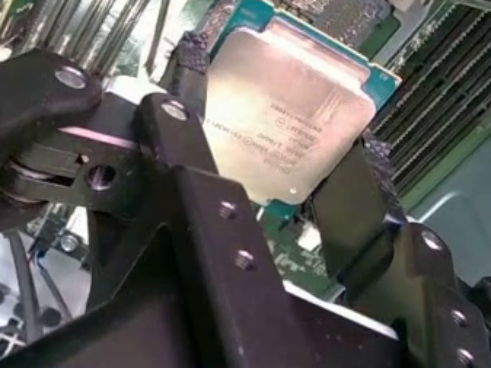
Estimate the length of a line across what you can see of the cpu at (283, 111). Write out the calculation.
Actual size ~ 4.2 cm
Endpoints: (207, 65), (346, 150)
Apparent size = sqrt((346 - 207)**2 + (150 - 65)**2) = 163 px
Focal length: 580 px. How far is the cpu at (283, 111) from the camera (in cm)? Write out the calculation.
Depth = focal length * actual size / apparent size = 580 * 4.2 / 163 = 14.9 cm
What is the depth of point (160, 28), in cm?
20.4
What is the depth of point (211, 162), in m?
0.102
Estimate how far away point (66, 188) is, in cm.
10.3
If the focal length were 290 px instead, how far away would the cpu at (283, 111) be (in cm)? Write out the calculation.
Depth = focal length * actual size / apparent size = 290 * 4.2 / 163 = 7.5 cm
